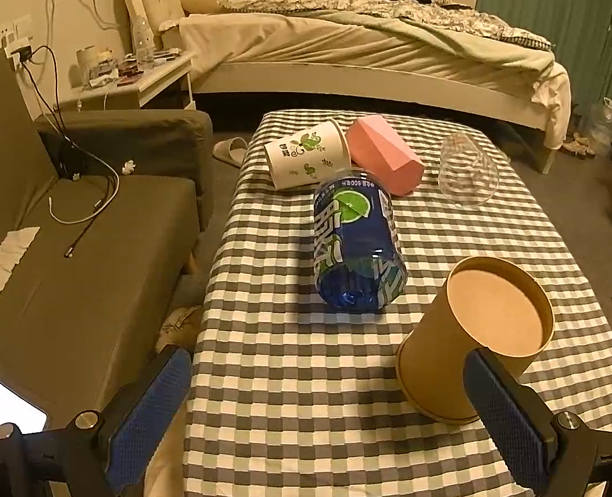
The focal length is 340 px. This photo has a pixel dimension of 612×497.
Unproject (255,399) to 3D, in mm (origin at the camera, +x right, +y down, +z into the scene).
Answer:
(-35, 101, 211)

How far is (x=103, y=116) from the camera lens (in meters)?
0.732

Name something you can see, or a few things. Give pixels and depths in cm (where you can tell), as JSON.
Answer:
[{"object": "checked table", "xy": [317, 427], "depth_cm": 19.8}, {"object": "clear glass", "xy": [468, 169]}, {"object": "bed", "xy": [367, 38], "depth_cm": 119.0}, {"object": "sofa", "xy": [38, 263], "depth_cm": 55.7}, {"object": "blue bottle", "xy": [358, 246], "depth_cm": 23.0}, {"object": "white printed paper cup", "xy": [306, 156], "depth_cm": 34.1}]

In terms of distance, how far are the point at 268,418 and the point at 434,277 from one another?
19.0cm

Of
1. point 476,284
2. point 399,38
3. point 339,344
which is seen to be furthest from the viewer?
point 399,38

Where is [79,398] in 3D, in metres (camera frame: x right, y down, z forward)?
(-0.349, 0.223, 0.391)

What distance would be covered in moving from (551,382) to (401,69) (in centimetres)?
138.4

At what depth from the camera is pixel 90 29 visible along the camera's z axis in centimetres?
92.8

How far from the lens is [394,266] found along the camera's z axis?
23.2 centimetres

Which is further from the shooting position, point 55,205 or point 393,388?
point 55,205

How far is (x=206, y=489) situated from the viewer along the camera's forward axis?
0.536ft

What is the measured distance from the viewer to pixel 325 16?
3.885ft

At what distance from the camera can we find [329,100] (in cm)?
157.8

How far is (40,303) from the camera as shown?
492mm

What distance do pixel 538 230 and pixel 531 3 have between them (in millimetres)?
3209

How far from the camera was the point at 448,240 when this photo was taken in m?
0.327

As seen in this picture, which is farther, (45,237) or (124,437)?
(45,237)

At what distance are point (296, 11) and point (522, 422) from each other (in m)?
1.553
